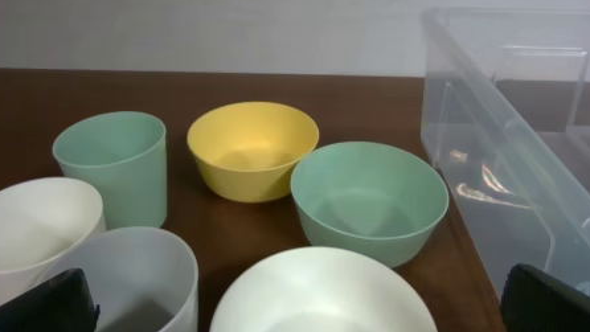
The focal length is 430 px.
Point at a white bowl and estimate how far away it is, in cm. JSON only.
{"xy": [320, 315], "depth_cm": 27.4}
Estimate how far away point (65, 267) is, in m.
0.224
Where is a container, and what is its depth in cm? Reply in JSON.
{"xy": [573, 115], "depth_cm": 48.2}
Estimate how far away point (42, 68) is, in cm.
63.2
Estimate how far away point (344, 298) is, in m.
0.272
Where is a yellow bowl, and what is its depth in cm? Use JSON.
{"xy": [250, 139], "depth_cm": 44.6}
